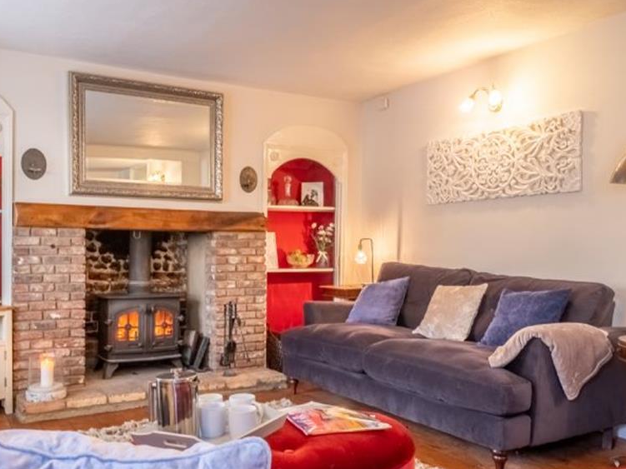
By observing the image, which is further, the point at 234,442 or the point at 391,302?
the point at 391,302

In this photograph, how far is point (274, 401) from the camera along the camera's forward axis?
4247 millimetres

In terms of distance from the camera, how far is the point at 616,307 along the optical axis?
3.52m

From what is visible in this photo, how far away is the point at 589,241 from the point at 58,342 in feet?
12.1

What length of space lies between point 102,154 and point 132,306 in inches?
48.0

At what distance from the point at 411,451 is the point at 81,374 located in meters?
3.10

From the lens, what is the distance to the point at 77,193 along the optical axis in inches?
176

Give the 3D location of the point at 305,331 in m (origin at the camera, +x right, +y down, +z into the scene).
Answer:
(-0.06, 0.72, 4.36)

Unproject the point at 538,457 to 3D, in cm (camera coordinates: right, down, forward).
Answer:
(119, 117, 310)

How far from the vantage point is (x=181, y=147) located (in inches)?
194

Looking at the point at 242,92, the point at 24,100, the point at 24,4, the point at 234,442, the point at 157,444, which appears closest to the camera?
the point at 234,442

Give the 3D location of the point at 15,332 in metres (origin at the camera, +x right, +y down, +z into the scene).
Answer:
(-2.08, 0.69, 4.13)

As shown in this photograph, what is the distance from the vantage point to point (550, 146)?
391cm

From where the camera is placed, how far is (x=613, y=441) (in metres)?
3.31

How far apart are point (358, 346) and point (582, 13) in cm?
242

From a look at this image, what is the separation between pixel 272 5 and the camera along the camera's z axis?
11.2ft

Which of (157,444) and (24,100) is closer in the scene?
(157,444)

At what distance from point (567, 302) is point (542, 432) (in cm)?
86

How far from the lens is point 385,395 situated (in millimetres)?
3569

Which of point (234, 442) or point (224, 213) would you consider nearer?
point (234, 442)

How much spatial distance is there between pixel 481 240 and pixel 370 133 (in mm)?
1795

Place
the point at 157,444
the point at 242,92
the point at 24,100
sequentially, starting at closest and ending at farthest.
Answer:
the point at 157,444, the point at 24,100, the point at 242,92

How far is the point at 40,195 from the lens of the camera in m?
4.33
